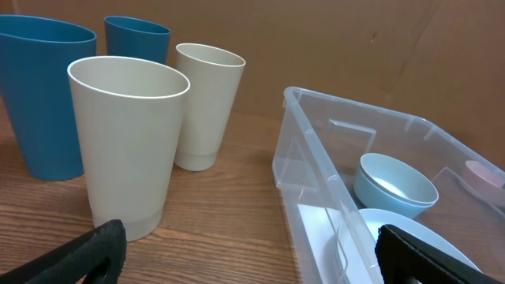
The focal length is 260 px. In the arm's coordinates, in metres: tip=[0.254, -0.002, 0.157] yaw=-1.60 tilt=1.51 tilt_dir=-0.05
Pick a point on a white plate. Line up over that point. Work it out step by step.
White plate: pixel (377, 217)
Where the gripper would land: below the image
Offset right in the image ≈ 0.203 m
Offset up in the image ≈ 0.176 m
Image right, in the arm's axes = (cos(yaw), sin(yaw)) = (cos(-1.60), sin(-1.60)) = (-0.029, -1.000)
Image up, in the arm's axes = (-sin(yaw), cos(yaw)) = (1.000, -0.029)
Move = offset right × image right + offset up × image up = 0.203 × (-0.029, -1.000) + 0.176 × (1.000, -0.029) = (0.170, -0.208) m
Goal = tip + move = (0.254, -0.002) + (0.170, -0.208) = (0.424, -0.210) m
Length of the move = √(0.170² + (-0.208)²) = 0.269 m
Lined up before moving (within 0.02 m)? 0.269 ≥ 0.02, so no
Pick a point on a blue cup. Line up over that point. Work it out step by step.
Blue cup: pixel (44, 43)
Where the gripper would land: below the image
Offset right in the image ≈ -0.187 m
Offset up in the image ≈ 0.169 m
Image right, in the arm's axes = (cos(yaw), sin(yaw)) = (cos(-1.60), sin(-1.60)) = (-0.029, -1.000)
Image up, in the arm's axes = (-sin(yaw), cos(yaw)) = (1.000, -0.029)
Move = offset right × image right + offset up × image up = -0.187 × (-0.029, -1.000) + 0.169 × (1.000, -0.029) = (0.174, 0.182) m
Goal = tip + move = (0.254, -0.002) + (0.174, 0.182) = (0.428, 0.180) m
Length of the move = √(0.174² + 0.182²) = 0.252 m
Lined up before moving (within 0.02 m)? 0.252 ≥ 0.02, so no
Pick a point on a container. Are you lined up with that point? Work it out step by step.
Container: pixel (337, 128)
Where the gripper would land: below the image
Offset right in the image ≈ 0.170 m
Offset up in the image ≈ 0.326 m
Image right, in the arm's axes = (cos(yaw), sin(yaw)) = (cos(-1.60), sin(-1.60)) = (-0.029, -1.000)
Image up, in the arm's axes = (-sin(yaw), cos(yaw)) = (1.000, -0.029)
Move = offset right × image right + offset up × image up = 0.170 × (-0.029, -1.000) + 0.326 × (1.000, -0.029) = (0.321, -0.179) m
Goal = tip + move = (0.254, -0.002) + (0.321, -0.179) = (0.575, -0.181) m
Length of the move = √(0.321² + (-0.179)²) = 0.368 m
Lined up (within 0.02 m)? 0.368 ≥ 0.02, so no
